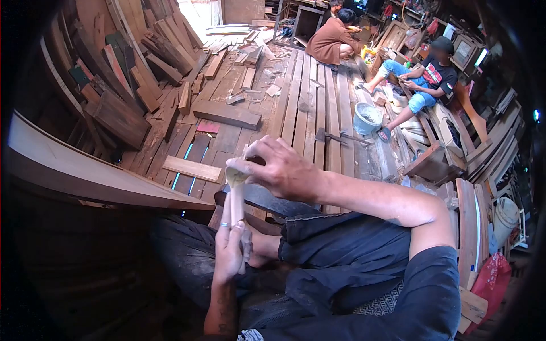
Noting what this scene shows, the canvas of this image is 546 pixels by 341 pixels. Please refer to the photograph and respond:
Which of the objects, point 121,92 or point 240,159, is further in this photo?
point 121,92

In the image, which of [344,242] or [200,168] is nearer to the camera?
[344,242]

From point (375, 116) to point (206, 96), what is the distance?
1.570 metres

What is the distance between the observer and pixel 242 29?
206.3 cm

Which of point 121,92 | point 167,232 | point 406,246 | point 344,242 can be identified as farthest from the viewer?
point 121,92

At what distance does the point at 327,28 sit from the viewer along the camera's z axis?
4.502 ft

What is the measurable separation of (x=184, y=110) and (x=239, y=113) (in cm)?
49.2

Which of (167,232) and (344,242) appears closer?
(344,242)

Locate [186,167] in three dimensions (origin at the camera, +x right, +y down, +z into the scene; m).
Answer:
(-0.597, -0.013, 1.050)

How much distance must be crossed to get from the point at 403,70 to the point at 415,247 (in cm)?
184.2

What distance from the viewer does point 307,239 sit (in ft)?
1.306

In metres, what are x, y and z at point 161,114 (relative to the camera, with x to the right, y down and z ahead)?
(-1.023, -0.481, 1.247)

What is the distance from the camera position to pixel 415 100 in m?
1.019

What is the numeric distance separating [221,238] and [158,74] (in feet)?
6.044

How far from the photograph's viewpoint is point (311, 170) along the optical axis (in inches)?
11.24

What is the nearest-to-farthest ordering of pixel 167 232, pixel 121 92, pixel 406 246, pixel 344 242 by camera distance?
pixel 406 246 → pixel 344 242 → pixel 167 232 → pixel 121 92

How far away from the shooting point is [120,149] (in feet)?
3.325

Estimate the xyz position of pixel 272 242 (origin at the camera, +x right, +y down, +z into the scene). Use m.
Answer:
(-0.013, 0.204, 0.457)

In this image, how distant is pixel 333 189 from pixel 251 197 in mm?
238

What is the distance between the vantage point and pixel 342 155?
3.945ft

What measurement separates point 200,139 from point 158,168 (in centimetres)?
39.3

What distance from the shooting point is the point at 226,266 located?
11.30 inches

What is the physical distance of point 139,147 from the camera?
1085 mm
